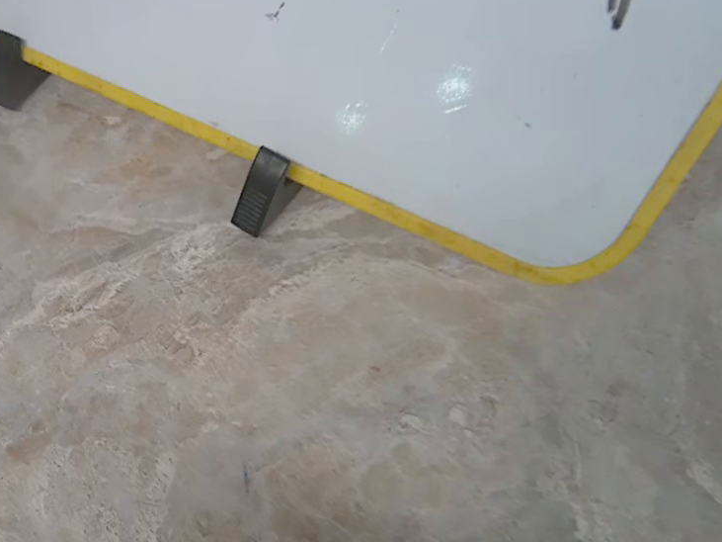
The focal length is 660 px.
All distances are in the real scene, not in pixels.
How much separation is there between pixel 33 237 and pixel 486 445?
19.3 cm

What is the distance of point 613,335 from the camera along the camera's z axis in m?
0.284

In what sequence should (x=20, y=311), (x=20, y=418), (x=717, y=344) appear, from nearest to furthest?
(x=20, y=418)
(x=20, y=311)
(x=717, y=344)

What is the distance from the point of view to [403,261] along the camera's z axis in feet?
0.942

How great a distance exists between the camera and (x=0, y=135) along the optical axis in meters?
0.293

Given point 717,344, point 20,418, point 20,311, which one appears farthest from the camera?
point 717,344

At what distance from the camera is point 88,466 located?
21.6 centimetres

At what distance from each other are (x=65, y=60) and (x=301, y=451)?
193mm

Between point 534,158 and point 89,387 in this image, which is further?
point 534,158

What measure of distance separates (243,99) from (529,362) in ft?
0.463

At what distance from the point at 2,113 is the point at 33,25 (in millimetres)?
44

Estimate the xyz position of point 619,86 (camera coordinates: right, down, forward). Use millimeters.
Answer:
(70, -49, 244)

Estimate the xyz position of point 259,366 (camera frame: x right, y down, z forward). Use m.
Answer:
(-0.038, 0.033, 0.250)

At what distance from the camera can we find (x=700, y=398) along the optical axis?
0.904ft

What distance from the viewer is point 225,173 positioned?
0.299 metres

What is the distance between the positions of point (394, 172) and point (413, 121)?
0.018 metres

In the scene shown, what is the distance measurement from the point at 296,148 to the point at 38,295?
0.118m

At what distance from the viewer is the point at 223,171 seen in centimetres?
30.0

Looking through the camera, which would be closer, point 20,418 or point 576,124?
point 20,418

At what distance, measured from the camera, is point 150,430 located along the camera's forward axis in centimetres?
22.8

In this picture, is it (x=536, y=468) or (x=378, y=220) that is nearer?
(x=536, y=468)

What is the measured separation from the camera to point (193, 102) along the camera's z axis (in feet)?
0.915

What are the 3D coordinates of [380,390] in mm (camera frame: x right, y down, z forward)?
(5, 41, 254)
